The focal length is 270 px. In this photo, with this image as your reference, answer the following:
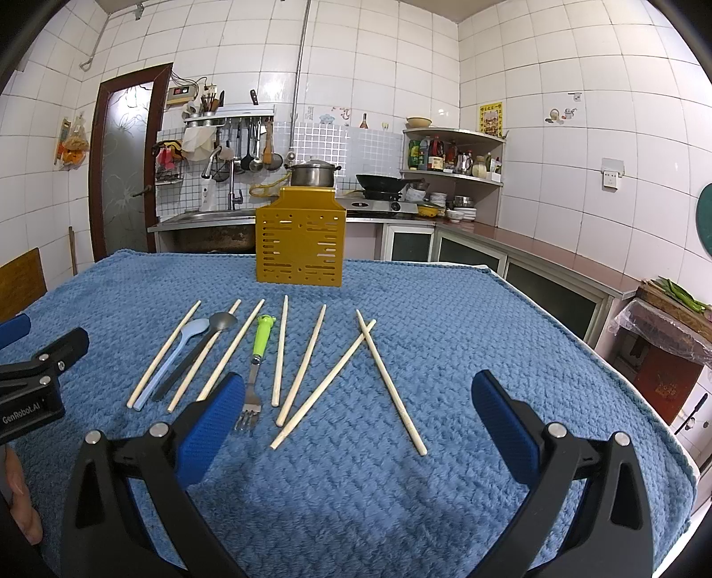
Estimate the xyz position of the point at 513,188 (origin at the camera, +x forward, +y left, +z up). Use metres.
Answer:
(1.518, -1.046, 0.689)

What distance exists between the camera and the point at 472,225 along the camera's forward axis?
158.1 centimetres

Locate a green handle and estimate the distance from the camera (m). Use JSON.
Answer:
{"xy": [260, 351], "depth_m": 0.270}

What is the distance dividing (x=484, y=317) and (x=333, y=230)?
0.920ft

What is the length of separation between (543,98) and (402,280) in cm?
170.4

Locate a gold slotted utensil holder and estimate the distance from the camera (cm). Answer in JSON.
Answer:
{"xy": [301, 242], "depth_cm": 44.1}

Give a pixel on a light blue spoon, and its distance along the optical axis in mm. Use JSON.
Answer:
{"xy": [194, 327], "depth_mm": 291}

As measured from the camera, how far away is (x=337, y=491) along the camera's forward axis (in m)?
0.144

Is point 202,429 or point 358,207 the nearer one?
point 202,429

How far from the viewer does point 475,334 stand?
1.147 feet

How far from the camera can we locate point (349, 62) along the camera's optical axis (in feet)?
4.765

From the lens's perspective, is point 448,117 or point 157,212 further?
point 448,117

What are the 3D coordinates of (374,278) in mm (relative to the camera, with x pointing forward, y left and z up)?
(520, -34, 26)

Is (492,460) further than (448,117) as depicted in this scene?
No

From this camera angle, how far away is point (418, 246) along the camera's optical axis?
1509mm

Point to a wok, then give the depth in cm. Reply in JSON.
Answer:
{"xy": [383, 182], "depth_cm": 148.5}

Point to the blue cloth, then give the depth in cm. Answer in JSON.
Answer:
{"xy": [445, 311], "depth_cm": 41.0}

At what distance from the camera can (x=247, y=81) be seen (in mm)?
1305

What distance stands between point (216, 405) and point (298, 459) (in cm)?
11.8

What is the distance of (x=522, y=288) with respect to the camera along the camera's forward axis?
98.9 cm

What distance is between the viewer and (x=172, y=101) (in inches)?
45.41

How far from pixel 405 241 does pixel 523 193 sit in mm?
884
